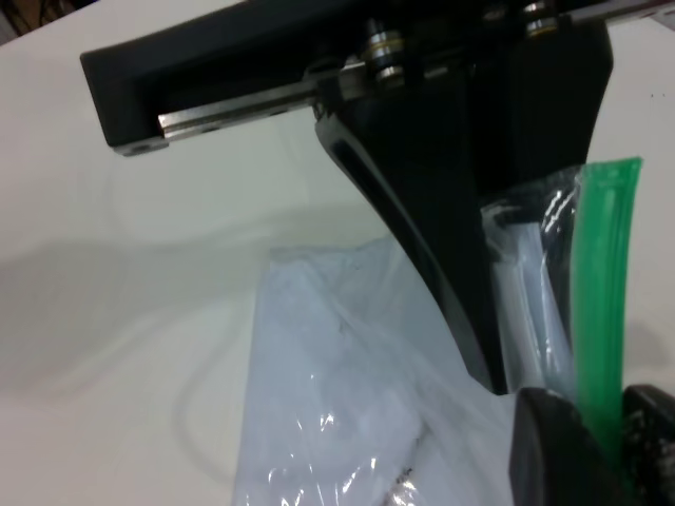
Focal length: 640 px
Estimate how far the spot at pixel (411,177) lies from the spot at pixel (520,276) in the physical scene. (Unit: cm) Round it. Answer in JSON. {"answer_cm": 3}
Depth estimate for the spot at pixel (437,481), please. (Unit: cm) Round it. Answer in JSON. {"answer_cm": 28}
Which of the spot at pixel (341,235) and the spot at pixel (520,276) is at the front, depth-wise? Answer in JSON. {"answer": "spot at pixel (520,276)"}
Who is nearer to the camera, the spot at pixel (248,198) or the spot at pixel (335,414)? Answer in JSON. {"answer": "spot at pixel (335,414)"}
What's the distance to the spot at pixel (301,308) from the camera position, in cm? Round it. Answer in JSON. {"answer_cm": 35}
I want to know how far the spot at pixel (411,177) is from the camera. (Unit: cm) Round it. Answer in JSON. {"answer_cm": 14}
